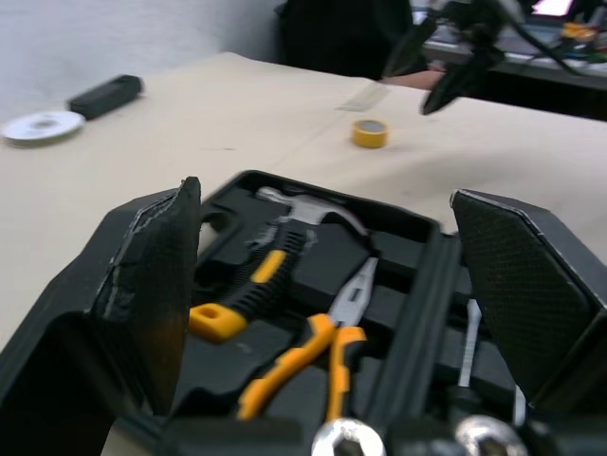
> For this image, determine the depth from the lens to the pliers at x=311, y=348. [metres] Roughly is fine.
approx. 0.20 metres
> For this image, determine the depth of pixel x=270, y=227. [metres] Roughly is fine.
approx. 0.30 metres
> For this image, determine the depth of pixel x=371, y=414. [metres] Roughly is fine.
approx. 0.17 metres
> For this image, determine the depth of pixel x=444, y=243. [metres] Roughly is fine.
approx. 0.28 metres
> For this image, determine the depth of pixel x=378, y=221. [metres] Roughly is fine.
approx. 0.31 metres
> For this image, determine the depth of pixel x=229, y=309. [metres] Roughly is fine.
approx. 0.23 metres
